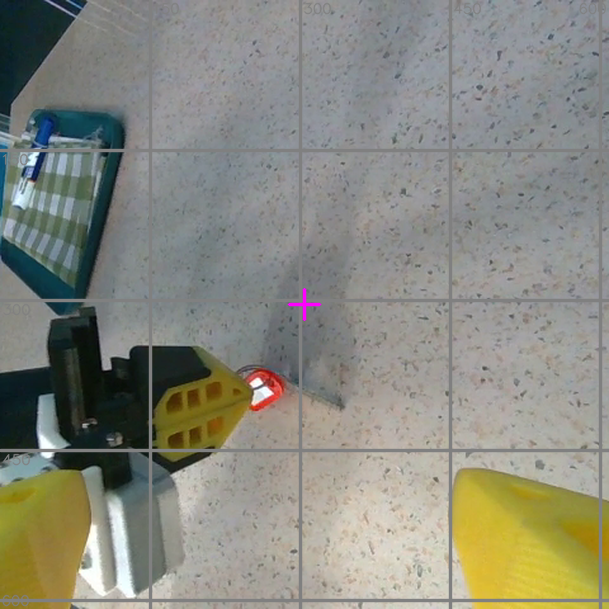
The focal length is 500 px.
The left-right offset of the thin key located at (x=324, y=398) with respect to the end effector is 3 centimetres to the right.
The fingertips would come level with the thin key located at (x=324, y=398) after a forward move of 16 centimetres.
